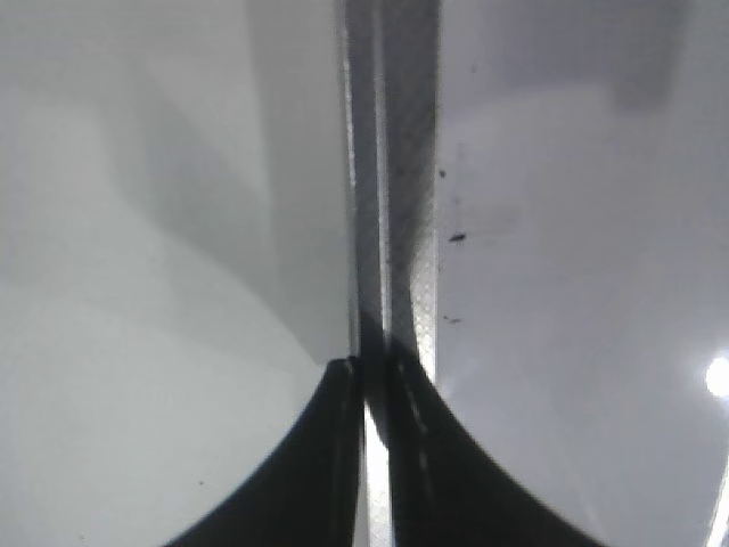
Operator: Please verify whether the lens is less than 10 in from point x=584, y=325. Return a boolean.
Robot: true
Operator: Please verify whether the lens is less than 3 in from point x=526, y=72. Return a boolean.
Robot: false
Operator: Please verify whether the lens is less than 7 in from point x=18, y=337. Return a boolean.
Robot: true
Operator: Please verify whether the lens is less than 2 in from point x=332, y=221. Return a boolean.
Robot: false
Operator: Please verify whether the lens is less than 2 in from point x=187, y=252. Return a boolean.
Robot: false
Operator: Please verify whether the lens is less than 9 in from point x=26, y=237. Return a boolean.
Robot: true
